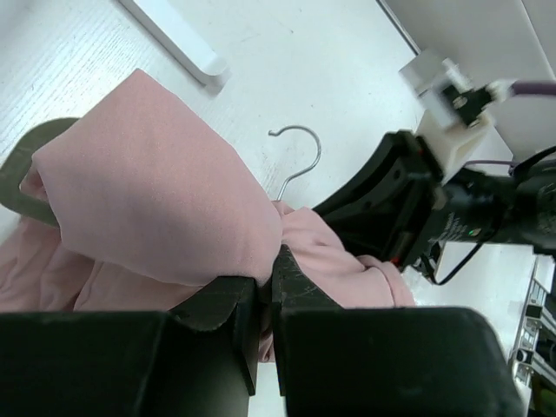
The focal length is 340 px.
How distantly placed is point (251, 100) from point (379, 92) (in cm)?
24.1

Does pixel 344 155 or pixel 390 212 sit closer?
pixel 390 212

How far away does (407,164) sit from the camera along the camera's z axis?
23.2 centimetres

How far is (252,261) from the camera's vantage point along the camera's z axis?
115 mm

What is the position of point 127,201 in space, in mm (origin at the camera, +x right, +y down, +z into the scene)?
(-55, -4, 121)

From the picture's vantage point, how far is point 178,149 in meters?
0.124

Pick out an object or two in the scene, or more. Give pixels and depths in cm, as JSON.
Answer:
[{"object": "trousers", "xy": [156, 191], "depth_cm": 11.7}]

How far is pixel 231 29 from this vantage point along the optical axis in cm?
39.5

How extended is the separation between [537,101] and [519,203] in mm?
555

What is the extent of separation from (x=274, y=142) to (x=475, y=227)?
0.250 m

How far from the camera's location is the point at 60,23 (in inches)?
11.82

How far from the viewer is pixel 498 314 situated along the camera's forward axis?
745 mm

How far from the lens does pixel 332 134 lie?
480 mm

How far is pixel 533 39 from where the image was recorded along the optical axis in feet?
1.808

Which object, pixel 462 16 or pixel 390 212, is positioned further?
pixel 462 16

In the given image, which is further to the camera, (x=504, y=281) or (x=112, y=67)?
(x=504, y=281)

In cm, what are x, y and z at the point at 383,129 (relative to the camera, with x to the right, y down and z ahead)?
(16.5, -13.4, 54.3)

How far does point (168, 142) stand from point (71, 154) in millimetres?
35
